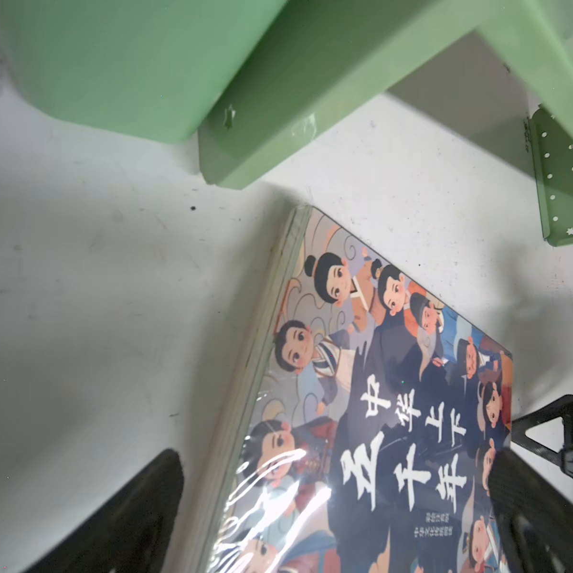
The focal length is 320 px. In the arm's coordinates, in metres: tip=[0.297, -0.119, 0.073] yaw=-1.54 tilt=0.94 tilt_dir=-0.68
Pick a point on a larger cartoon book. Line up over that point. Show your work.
Larger cartoon book: at (366, 422)
Spot straight below the gripper: (265, 440)
Gap right in the image ≈ 0.056 m
Gap up in the image ≈ -0.002 m
Image right, in the arm's axes = (cos(yaw), sin(yaw)) = (cos(-1.54), sin(-1.54)) = (0.031, -1.000)
Image up, in the arm's axes = (-sin(yaw), cos(yaw)) = (1.000, 0.031)
Move = gap right × image right + gap up × image up = 0.056 × (0.031, -1.000) + (-0.002) × (1.000, 0.031) = (0.000, -0.056) m
Goal = tip + move = (0.297, -0.119) + (0.000, -0.056) = (0.297, -0.175) m
Distance to move = √(0.000² + (-0.056)²) = 0.056 m
Lined up before moving (within 0.02 m)? 0.056 ≥ 0.02, so no
